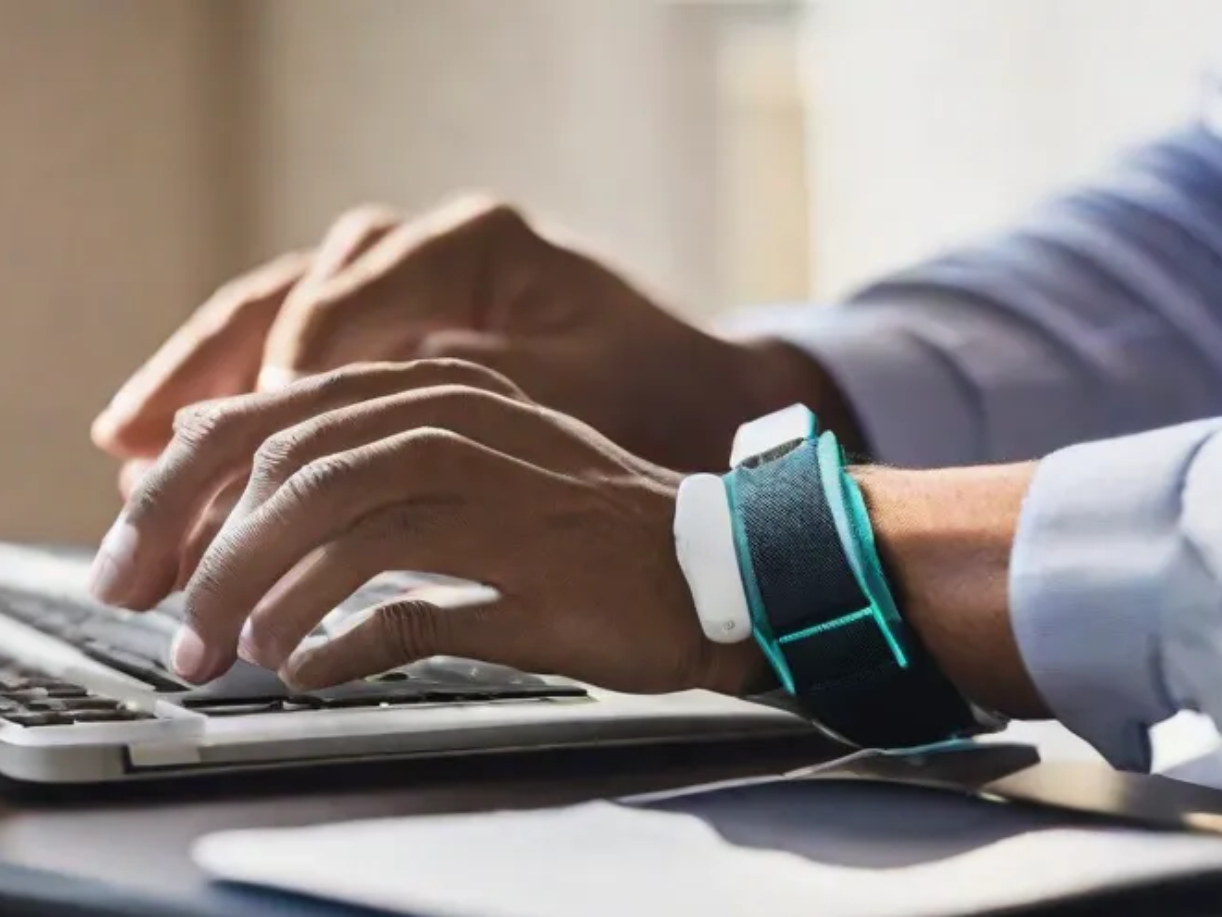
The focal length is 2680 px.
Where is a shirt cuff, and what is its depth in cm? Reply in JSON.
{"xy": [1100, 584], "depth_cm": 71.7}
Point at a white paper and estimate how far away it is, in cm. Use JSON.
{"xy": [687, 877], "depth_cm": 59.4}
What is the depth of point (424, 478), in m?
0.775
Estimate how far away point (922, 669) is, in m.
0.752
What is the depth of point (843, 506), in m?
0.755
